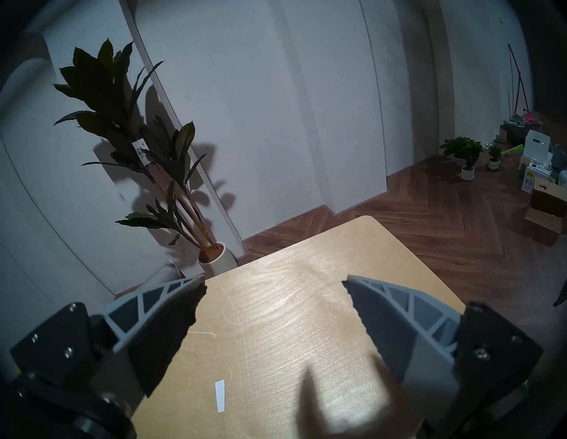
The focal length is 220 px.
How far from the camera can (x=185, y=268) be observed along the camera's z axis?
1604mm

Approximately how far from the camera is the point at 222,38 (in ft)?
3.726

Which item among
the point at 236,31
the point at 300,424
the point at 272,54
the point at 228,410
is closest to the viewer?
the point at 300,424

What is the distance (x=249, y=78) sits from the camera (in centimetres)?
129.0

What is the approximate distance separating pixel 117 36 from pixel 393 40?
5.970 ft

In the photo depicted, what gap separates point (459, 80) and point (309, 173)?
150.1 centimetres

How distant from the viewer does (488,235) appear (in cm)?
107.3

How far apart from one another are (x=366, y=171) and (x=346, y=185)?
0.192m

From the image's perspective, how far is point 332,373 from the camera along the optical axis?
0.817ft

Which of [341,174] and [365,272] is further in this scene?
[341,174]

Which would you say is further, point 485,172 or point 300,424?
point 485,172

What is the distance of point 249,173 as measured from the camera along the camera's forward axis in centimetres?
159.7

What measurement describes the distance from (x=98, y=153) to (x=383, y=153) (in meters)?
1.900

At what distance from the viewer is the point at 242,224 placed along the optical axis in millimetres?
1791

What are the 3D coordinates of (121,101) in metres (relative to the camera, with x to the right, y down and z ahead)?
(-0.732, -0.546, 0.873)

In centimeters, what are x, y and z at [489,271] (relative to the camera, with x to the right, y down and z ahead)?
(109.6, 27.8, 92.1)

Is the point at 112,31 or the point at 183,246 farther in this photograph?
the point at 183,246

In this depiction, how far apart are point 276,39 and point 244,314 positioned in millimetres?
1533

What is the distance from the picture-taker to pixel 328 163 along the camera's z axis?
149.7 centimetres

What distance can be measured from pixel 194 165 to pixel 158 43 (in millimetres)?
770

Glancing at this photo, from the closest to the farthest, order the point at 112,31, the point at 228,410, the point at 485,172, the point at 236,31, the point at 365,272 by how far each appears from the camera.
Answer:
1. the point at 228,410
2. the point at 365,272
3. the point at 112,31
4. the point at 236,31
5. the point at 485,172

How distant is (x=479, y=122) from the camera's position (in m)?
1.687

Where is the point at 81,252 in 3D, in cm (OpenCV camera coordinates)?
(-160.1, 28.0, 150.3)
